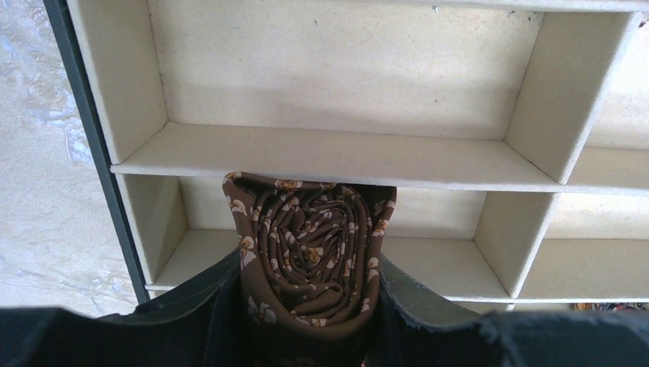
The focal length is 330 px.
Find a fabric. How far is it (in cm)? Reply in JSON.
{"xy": [311, 225], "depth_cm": 11.1}
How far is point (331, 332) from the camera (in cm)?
8.8
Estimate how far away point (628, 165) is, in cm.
14.1
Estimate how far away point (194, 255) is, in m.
0.163
